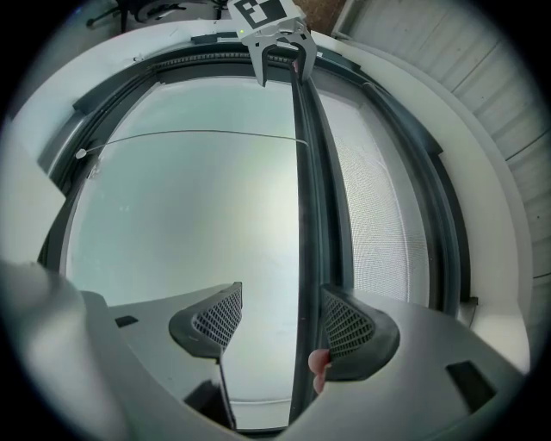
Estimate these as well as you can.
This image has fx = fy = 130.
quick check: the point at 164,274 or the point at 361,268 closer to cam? The point at 164,274 is closest.
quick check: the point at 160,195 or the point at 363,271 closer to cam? The point at 160,195 is closest.
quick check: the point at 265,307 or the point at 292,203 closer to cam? The point at 265,307 is closest.
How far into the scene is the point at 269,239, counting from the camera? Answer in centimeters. Roughly 17 centimeters from the viewpoint.
